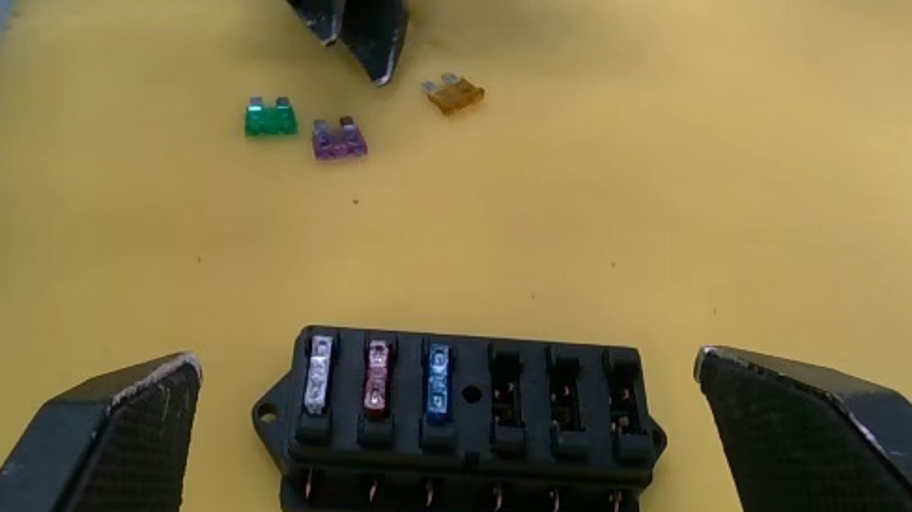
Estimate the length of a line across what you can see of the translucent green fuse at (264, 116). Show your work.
Actual span ≈ 1.8 cm
Opposite edges: (245, 116), (296, 116)
Apparent span = 296 − 245 = 51 px
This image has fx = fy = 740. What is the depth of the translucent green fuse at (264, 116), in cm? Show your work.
Depth = focal length × actual span / apparent span = 740 × 1.8 / 51 = 26.1 cm
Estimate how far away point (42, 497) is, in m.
0.06
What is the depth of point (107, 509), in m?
0.07
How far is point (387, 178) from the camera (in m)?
0.26
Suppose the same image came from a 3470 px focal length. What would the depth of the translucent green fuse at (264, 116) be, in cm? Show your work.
Depth = focal length × actual span / apparent span = 3470 × 1.8 / 51 = 122.5 cm
